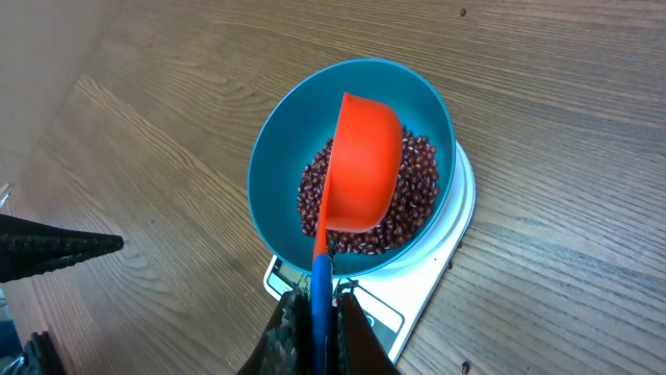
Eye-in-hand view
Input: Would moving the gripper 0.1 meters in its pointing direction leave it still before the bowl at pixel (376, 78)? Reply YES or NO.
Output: YES.
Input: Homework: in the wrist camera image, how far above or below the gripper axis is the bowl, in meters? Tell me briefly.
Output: Estimate: 0.037 meters up.
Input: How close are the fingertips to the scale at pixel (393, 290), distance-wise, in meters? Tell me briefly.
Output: About 0.203 meters from the scale.
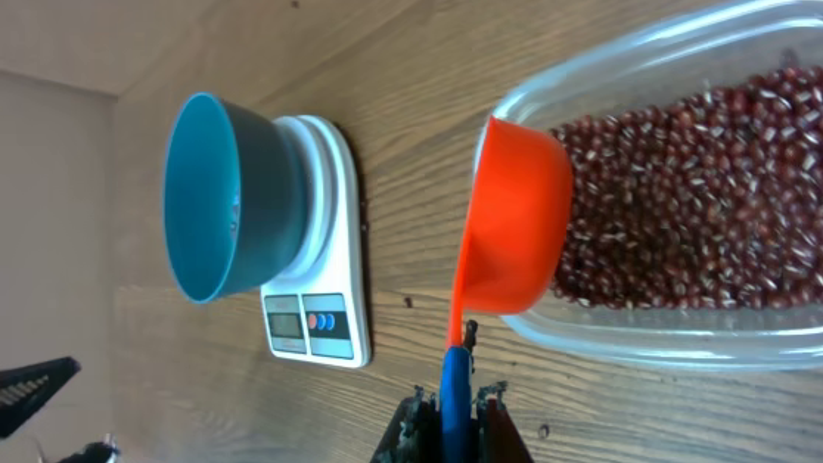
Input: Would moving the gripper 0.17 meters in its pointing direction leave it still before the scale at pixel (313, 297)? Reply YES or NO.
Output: YES.
